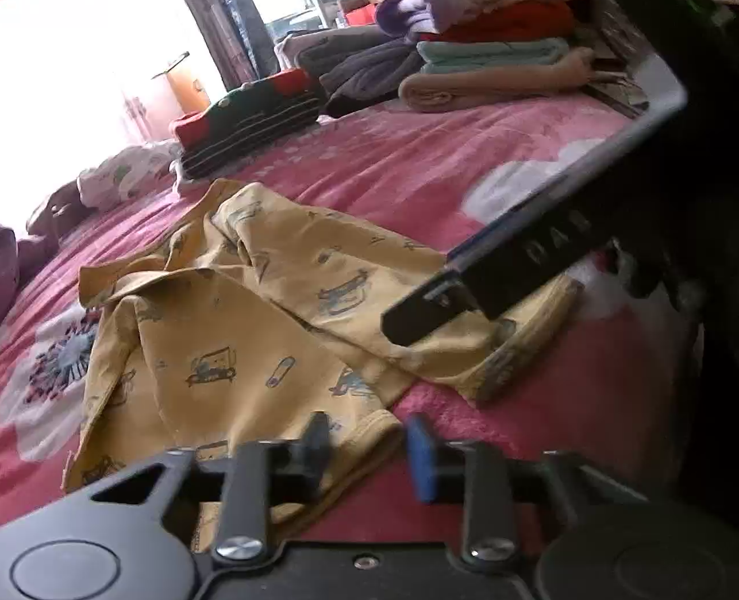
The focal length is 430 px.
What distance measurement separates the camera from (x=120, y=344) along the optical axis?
249 millimetres

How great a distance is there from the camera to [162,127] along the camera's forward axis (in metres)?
3.079

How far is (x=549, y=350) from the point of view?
16.7cm

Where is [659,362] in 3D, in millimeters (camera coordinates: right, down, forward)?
(120, 24, 147)

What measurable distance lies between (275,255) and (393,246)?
0.249 feet

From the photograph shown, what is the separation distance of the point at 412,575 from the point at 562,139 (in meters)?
0.354

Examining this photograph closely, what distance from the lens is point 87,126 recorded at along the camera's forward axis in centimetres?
263.6

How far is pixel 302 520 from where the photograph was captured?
134 mm

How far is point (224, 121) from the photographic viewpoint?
484mm

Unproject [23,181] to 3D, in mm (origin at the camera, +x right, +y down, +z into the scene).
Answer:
(-2578, -941, 2340)

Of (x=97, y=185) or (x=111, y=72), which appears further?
(x=111, y=72)

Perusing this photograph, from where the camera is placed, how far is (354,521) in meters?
0.132

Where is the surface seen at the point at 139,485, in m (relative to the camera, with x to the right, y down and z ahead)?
(-0.049, 0.039, 0.076)

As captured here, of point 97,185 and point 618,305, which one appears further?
point 97,185

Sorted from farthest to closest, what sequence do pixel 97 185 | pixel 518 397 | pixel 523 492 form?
pixel 97 185 → pixel 518 397 → pixel 523 492

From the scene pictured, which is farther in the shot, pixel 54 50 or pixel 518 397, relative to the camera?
pixel 54 50

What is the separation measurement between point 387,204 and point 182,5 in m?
2.361

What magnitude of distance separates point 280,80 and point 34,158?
3.167 meters

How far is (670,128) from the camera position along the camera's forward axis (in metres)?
0.095

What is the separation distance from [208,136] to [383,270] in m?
0.372

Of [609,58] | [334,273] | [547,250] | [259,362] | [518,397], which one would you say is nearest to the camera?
[547,250]

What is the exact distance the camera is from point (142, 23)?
2.604 metres

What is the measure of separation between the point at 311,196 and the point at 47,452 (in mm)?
289
